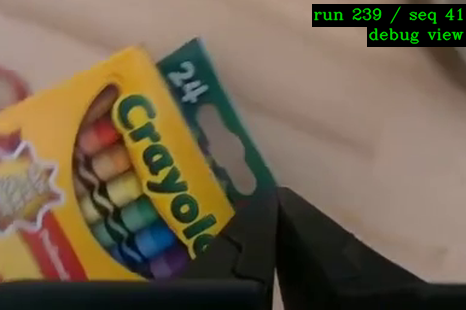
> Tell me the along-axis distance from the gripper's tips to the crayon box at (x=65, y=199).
1.0 cm in the pointing direction.
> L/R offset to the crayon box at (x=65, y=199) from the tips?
Estimate: 6.5 cm left.
